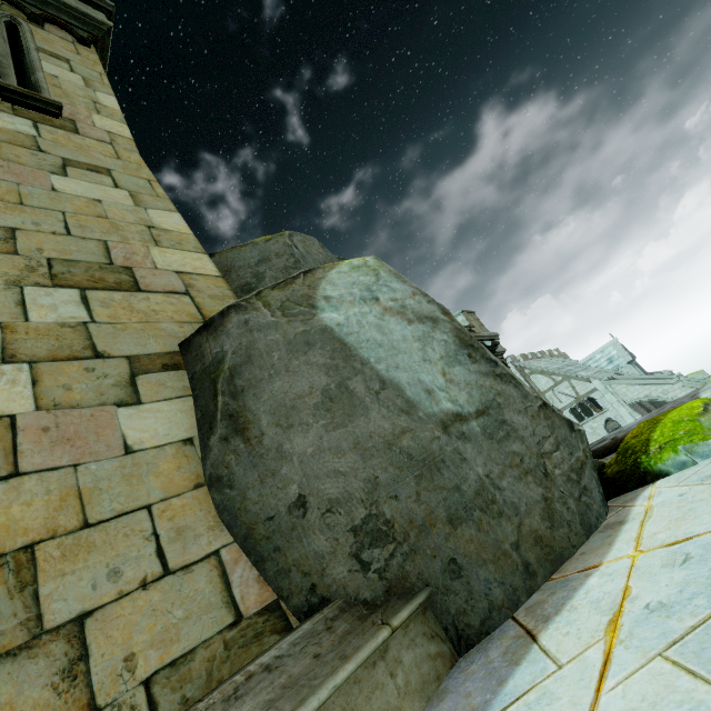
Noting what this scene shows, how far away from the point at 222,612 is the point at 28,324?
191 centimetres

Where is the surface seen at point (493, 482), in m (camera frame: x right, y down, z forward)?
(0.83, 0.77, 2.14)

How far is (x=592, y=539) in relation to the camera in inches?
84.8

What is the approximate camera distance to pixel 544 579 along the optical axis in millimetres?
1970

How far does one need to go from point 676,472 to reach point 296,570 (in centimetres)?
256

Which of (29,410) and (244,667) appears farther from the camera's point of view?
(29,410)

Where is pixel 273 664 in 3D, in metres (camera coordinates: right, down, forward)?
(-0.33, 1.26, 1.44)

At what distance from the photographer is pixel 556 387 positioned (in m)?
37.9

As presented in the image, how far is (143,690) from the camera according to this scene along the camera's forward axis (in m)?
1.31

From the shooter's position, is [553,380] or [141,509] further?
[553,380]

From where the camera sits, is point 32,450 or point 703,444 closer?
point 32,450

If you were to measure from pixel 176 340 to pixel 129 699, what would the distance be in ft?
6.24

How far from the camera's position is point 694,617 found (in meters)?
1.11

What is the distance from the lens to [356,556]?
185 cm

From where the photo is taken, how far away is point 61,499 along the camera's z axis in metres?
1.58

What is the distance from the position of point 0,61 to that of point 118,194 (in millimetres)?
2240

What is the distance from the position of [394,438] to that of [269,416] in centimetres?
76

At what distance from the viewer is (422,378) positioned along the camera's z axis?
2.33 metres

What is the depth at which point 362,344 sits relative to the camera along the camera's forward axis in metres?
2.39

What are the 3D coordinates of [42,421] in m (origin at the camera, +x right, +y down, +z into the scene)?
(-1.54, 0.33, 1.75)

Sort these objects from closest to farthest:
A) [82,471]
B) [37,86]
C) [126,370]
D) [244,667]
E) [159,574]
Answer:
[244,667]
[159,574]
[82,471]
[126,370]
[37,86]

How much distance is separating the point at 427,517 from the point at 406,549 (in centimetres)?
20

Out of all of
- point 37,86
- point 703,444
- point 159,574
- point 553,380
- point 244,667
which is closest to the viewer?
point 244,667
